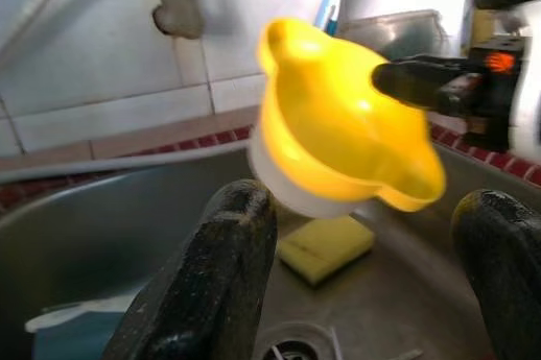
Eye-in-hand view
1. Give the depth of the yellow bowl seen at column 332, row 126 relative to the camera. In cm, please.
28.0 cm
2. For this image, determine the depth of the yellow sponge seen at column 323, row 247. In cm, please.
47.6 cm
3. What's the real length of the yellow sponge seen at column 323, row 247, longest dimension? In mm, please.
98 mm
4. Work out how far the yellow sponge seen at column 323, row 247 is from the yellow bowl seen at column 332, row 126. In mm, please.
228 mm
